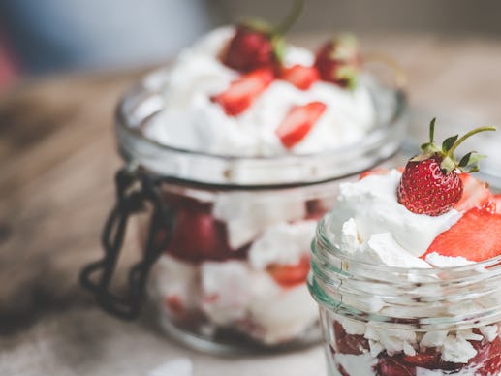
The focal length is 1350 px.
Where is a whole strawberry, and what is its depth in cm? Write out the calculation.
Position in the image: (436, 174)
Edge pixels: (410, 210), (483, 126)
Apparent span = √((483 - 410)² + (210 - 126)²) = 111 px
Physical span ≈ 3.6 cm
Depth = focal length · physical span / apparent span = 1350 · 3.6 / 111 = 43.8 cm
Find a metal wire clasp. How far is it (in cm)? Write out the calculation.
Position in the image: (116, 237)
Edge pixels: (110, 313), (145, 173)
Apparent span = √((145 - 110)² + (313 - 173)²) = 144 px
Physical span ≈ 5.6 cm
Depth = focal length · physical span / apparent span = 1350 · 5.6 / 144 = 52.5 cm
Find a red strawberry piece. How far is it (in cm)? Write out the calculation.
Position in the image: (198, 233)
Edge pixels: (164, 197), (225, 259)
Apparent span = √((225 - 164)² + (259 - 197)²) = 87 px
Physical span ≈ 3.3 cm
Depth = focal length · physical span / apparent span = 1350 · 3.3 / 87 = 51.2 cm
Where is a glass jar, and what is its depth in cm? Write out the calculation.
Position in the image: (226, 229)
Edge pixels: (95, 293), (403, 136)
Apparent span = √((403 - 95)² + (293 - 136)²) = 346 px
Physical span ≈ 13.2 cm
Depth = focal length · physical span / apparent span = 1350 · 13.2 / 346 = 51.5 cm
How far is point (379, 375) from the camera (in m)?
0.43
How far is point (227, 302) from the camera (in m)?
0.52
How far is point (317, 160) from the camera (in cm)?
50.6
